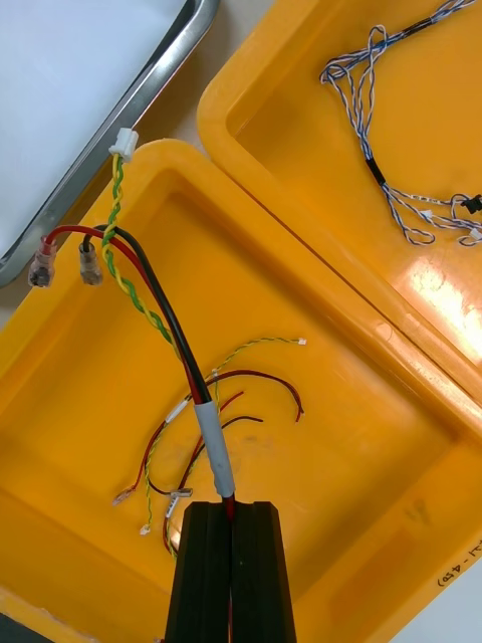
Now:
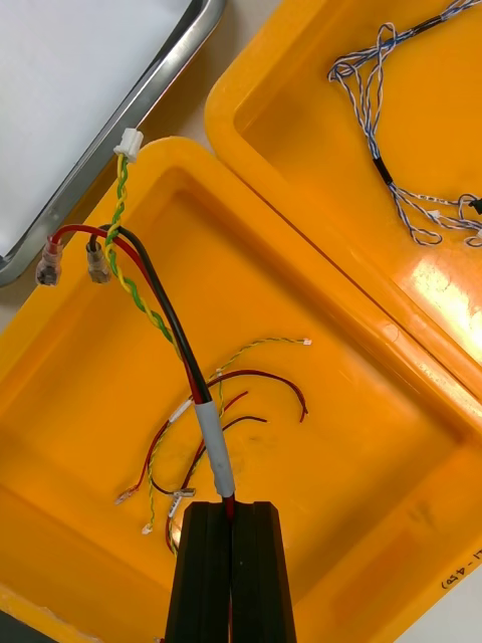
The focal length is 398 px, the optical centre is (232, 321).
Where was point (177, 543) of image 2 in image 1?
[175, 543]
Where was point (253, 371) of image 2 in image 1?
[249, 371]
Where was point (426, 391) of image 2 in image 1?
[420, 389]
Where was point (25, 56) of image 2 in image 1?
[19, 60]
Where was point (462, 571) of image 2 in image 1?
[458, 568]
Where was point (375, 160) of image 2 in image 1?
[367, 160]
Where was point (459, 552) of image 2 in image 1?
[455, 549]
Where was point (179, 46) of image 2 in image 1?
[172, 50]
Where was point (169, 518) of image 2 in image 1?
[166, 519]
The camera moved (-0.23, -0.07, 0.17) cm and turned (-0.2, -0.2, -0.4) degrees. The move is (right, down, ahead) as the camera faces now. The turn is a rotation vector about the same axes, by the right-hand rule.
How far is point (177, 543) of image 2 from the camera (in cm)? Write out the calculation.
Same point in image 1: (175, 543)
Lens distortion: small
With the camera's turn undone = (175, 543) rotated by (0.2, 0.2, 0.4) degrees = (175, 541)
Shift in x = 175 - 177 = -2 px, too small to triangulate
Depth ≈ 32.6 cm
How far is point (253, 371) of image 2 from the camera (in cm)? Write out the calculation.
Same point in image 1: (249, 371)
Lens distortion: small
With the camera's turn undone = (249, 371) rotated by (0.2, 0.2, 0.4) degrees = (250, 370)
Shift in x = 250 - 253 = -3 px, too small to triangulate
Depth ≈ 29.7 cm
